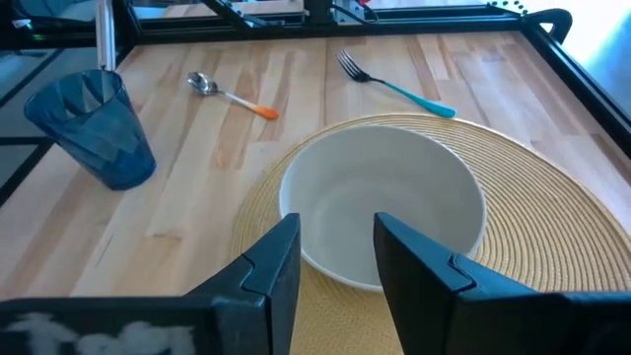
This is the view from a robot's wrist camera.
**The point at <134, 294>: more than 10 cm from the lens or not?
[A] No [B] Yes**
B

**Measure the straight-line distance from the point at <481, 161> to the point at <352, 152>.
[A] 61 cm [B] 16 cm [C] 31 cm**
B

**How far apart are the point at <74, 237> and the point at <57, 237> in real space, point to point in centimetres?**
2 cm

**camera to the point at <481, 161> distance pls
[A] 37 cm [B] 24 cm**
A

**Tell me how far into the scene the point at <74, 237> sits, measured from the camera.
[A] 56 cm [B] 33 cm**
B

